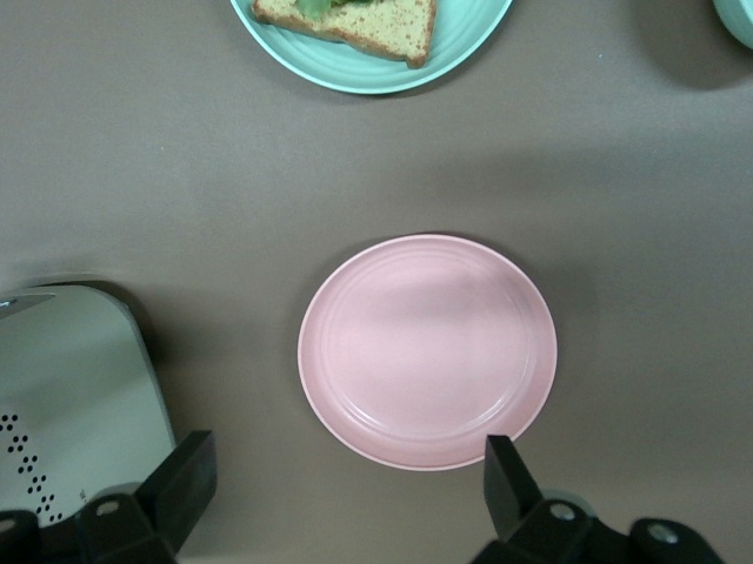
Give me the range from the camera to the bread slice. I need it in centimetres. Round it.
29
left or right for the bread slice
right
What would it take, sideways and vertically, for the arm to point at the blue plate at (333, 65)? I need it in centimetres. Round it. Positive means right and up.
(-2, +20)
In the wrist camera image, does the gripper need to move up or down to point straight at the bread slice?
up
